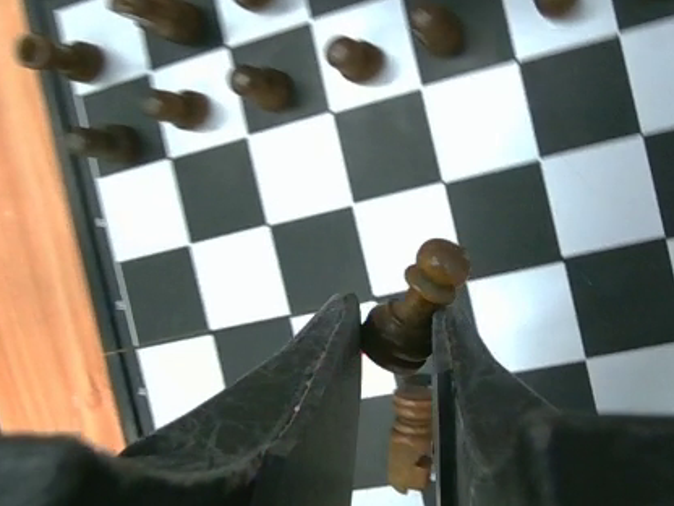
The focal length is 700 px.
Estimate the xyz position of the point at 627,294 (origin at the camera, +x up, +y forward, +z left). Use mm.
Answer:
(-15, 232, -101)

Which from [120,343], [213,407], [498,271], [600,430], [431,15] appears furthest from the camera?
[120,343]

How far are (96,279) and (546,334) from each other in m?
0.186

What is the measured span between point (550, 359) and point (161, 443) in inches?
7.45

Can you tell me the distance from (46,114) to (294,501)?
307 millimetres

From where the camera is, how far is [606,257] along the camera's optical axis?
233mm

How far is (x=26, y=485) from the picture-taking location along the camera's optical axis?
0.115 ft

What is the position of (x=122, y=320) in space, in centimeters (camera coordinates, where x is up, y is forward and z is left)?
(-2.8, 30.3, 8.8)

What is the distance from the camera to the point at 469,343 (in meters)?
0.114

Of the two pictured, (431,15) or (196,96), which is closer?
(431,15)

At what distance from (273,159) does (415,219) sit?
0.061 metres

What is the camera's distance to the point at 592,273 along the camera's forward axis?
235mm

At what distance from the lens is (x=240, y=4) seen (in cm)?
26.4

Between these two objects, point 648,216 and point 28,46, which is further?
point 28,46

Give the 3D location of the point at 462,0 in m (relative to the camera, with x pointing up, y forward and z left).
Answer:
(0.090, 0.242, -0.045)

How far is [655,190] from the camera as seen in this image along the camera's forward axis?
226 millimetres

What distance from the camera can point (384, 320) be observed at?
138 mm

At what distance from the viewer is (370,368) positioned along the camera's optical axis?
0.880 feet

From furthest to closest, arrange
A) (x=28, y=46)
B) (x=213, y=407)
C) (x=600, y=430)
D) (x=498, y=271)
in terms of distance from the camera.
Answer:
(x=28, y=46)
(x=498, y=271)
(x=213, y=407)
(x=600, y=430)

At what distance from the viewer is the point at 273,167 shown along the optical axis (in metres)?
0.273

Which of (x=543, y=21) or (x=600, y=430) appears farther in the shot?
(x=543, y=21)

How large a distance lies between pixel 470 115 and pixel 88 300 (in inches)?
7.72
